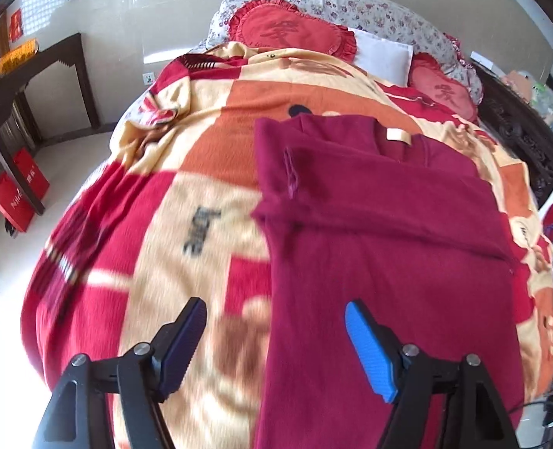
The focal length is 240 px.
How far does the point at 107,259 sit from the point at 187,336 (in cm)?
14.3

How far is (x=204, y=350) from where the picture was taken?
15.5 centimetres

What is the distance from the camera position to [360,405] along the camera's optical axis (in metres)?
0.129

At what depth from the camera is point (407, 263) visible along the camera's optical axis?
21.8cm

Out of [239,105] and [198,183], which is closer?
[198,183]

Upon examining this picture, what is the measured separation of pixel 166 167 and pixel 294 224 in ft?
0.507

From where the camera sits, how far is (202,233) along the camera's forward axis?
0.207 m

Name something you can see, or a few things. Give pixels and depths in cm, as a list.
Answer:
- patterned blanket (192, 192): 22.9 cm

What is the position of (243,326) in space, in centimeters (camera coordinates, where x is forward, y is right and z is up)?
(17.4, -2.6, -8.2)

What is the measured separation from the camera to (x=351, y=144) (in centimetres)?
30.3

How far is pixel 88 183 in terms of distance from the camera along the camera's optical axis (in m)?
0.279

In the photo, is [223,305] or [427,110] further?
[427,110]

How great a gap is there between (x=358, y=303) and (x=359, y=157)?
0.736 feet

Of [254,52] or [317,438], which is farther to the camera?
[254,52]

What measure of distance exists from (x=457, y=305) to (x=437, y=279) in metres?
0.041

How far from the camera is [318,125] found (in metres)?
0.306

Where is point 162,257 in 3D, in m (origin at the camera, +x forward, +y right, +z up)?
(0.183, -0.098, -0.027)

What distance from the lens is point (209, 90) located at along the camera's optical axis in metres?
0.329
